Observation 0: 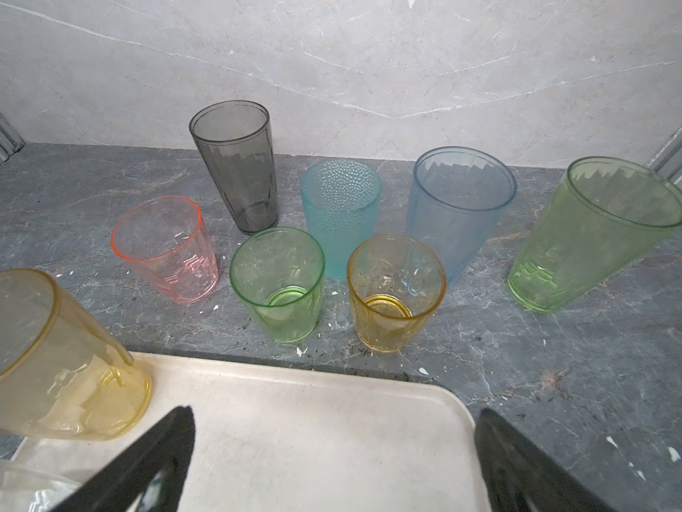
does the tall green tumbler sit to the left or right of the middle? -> right
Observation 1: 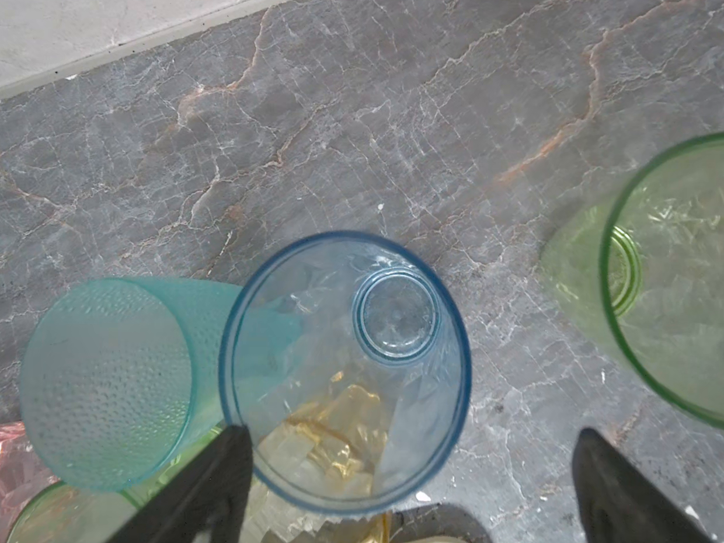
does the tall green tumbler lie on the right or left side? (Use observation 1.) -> left
